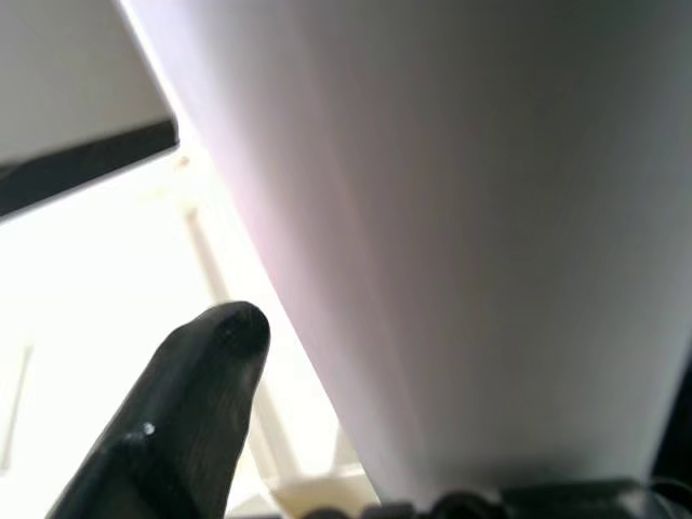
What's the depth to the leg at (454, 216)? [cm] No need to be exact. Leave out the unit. 5
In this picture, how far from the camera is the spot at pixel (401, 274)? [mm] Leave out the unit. 61
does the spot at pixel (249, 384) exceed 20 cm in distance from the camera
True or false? false
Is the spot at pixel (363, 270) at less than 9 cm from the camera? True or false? true
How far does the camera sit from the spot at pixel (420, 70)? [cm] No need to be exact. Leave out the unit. 4
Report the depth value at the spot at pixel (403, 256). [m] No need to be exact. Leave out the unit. 0.06
